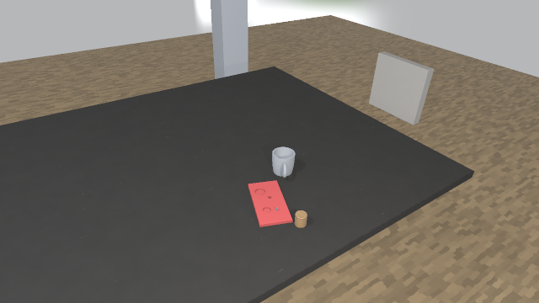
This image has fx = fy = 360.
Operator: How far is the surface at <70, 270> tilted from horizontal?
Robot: 0°
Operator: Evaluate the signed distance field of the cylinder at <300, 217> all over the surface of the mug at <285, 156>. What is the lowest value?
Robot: 15.7 centimetres
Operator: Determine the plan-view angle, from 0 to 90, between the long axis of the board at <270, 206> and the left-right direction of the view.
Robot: 77°
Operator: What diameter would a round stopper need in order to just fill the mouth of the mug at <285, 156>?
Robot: 6.2 centimetres
